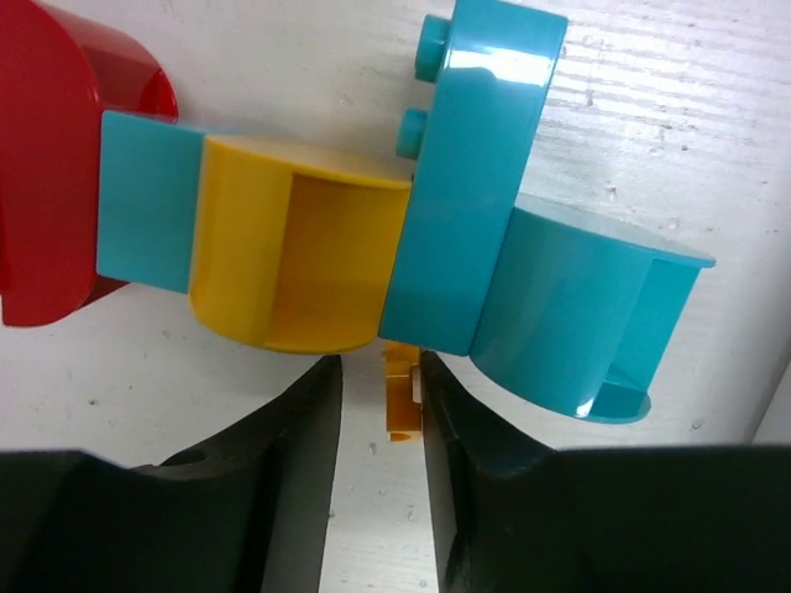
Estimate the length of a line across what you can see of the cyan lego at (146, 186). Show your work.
Real size ≈ 3.1 cm
Edges: (136, 281), (154, 119)
Apparent size = sqrt((154 - 136)^2 + (281 - 119)^2) = 163 px
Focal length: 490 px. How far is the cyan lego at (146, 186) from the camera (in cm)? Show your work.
Distance = focal length * real size / apparent size = 490 * 3.1 / 163 = 9.3 cm
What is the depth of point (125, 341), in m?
0.152
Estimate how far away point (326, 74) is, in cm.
12.6
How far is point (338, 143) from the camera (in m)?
0.131
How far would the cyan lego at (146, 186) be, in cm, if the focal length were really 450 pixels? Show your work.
Distance = focal length * real size / apparent size = 450 * 3.1 / 163 = 8.6 cm
